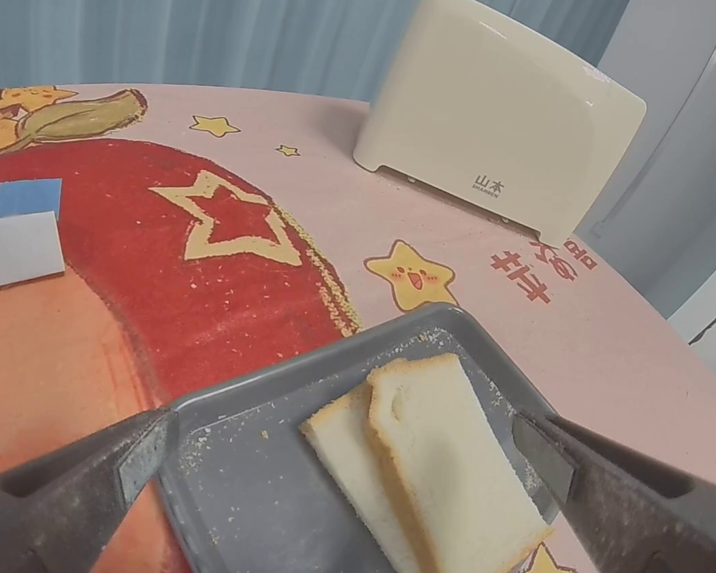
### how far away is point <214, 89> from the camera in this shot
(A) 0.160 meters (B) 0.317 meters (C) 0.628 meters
(B) 0.317 meters

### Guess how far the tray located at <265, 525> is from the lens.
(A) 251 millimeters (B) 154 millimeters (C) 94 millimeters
(C) 94 millimeters

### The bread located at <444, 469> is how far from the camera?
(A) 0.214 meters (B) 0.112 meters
(B) 0.112 meters

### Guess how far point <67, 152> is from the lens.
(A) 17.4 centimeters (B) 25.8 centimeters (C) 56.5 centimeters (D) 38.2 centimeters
(A) 17.4 centimeters

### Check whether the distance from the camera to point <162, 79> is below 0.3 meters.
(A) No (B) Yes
(A) No

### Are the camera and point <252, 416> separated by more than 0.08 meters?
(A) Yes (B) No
(A) Yes

